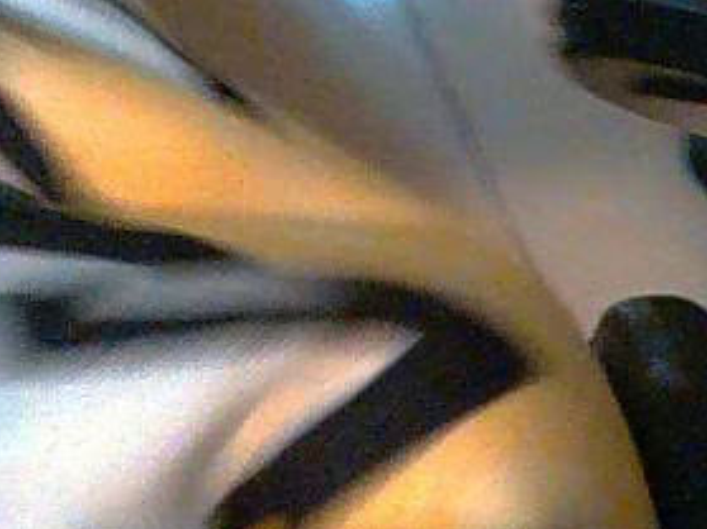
From where this photo was taken, how far away is pixel 495,451?
Answer:
approx. 62 millimetres
depth of pixel 318,307
Answer:
approx. 68 millimetres
Is pixel 219,459 or is pixel 424,155 the farther one from the camera?
Answer:
pixel 424,155
